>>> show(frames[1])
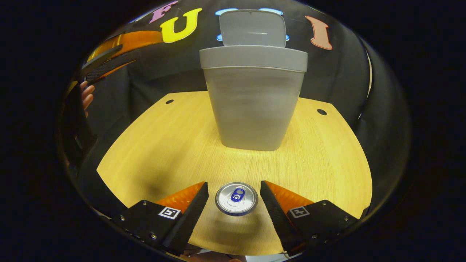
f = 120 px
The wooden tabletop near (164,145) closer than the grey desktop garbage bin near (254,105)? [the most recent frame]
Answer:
no
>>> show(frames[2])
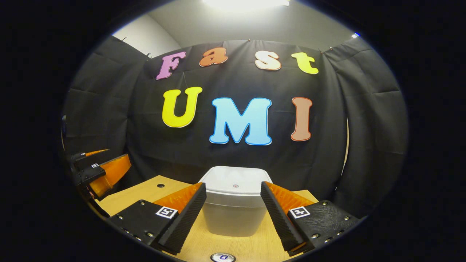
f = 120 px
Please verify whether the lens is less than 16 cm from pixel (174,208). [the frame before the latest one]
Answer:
yes
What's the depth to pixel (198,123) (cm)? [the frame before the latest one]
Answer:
around 40.2 cm
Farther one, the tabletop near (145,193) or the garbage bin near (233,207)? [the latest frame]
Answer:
the tabletop
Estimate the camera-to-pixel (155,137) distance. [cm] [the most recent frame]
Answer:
around 69.6 cm
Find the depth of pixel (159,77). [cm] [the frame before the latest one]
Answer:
around 57.9 cm
